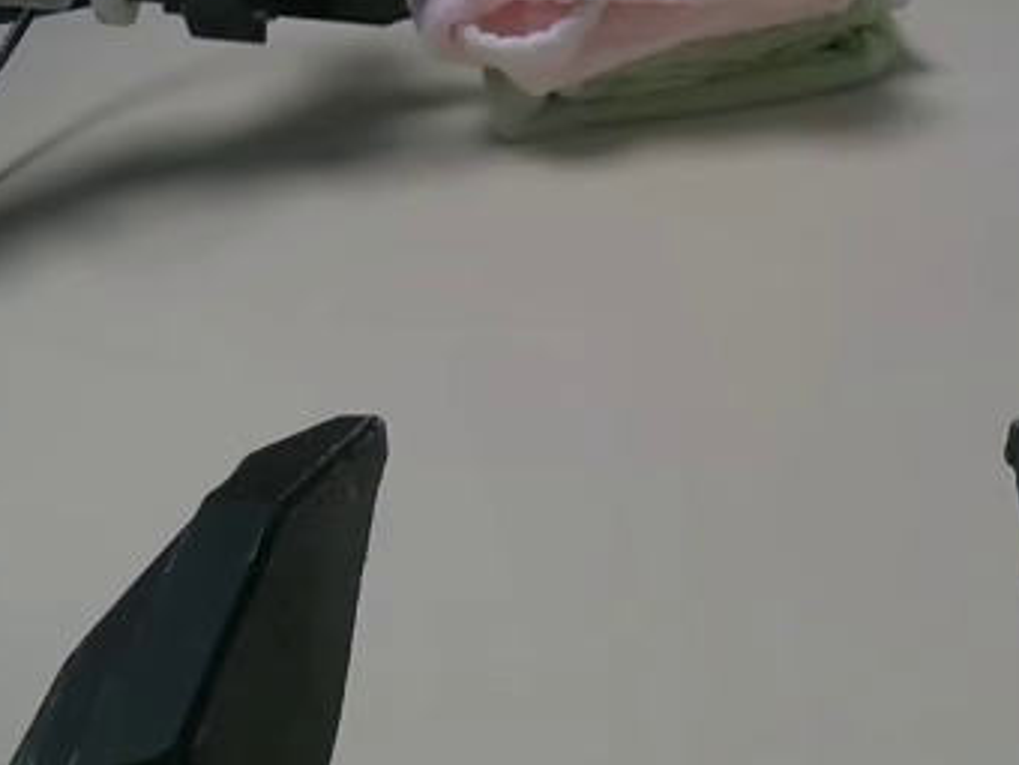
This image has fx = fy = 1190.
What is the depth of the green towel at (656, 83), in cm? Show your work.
Real size ≈ 16.9 cm
Opposite edges: (496, 130), (891, 15)
Size in pixels = √((891 - 496)² + (130 - 15)²) = 411 px
Depth = focal length · real size / size in pixels = 1190 · 16.9 / 411 = 48.9 cm
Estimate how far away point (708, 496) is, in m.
0.301
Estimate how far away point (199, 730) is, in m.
0.080
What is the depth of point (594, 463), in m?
0.315
